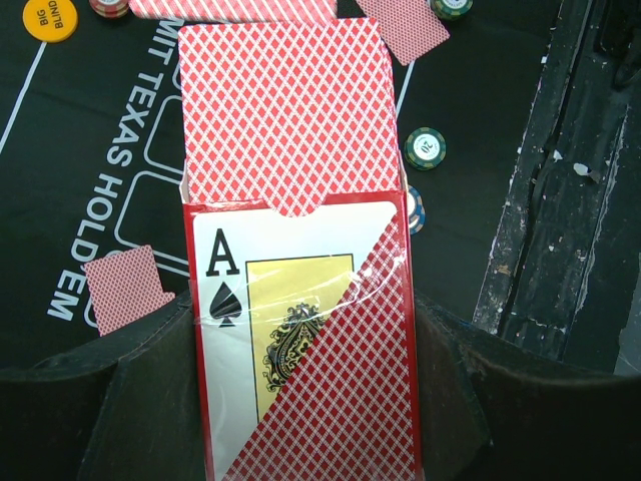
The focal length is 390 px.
**Please report the distance between the lens and the card box at [300, 351].**
Approx. 0.110 m

**What is the distance between the card box at [300, 351] and the surface at [242, 399], measured point to point?**
Approx. 0.054 m

**Which is farther from the spot the photo was taken from, the surface at [568, 219] or the surface at [299, 214]?**
The surface at [568, 219]

**Can you tell me which is farther away, the surface at [545, 245] or the surface at [242, 399]?**
The surface at [545, 245]

**In this image, which is closer: the surface at [630, 360] or the surface at [404, 325]?**
The surface at [404, 325]

**Looking at this photo, what's the depth of the surface at [135, 90]?**
Approx. 0.374 m

